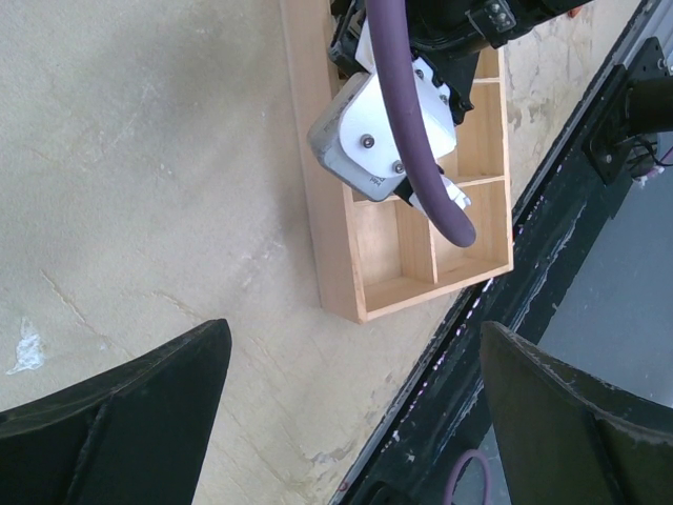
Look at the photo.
which is deeper pixel (493, 164) or pixel (434, 461)
Pixel (434, 461)
Which is the closer of the two, pixel (77, 88) or pixel (294, 340)?
Pixel (77, 88)
What depth does the camera see pixel (90, 235) at? Use mm. A rough figure will do. Don't use digits.
Two hundred sixty-eight millimetres
Measure pixel (77, 88) to pixel (17, 203), straight line. Use mm. A rough figure will do. Don't use digits.
Sixty-nine millimetres
Could you estimate how far pixel (155, 44) is from the camera? Use mm. A rough figure will do. Don't use digits.
Two hundred seventy-three millimetres
Give the 3D distance separating pixel (294, 340) and pixel (493, 164). Use mm. A rough figure will do. Don't use digits.
Two hundred eleven millimetres
Pixel (17, 203) is how far from the camera? Use mm. A rough figure will do. Don't use digits.
Two hundred fifty millimetres
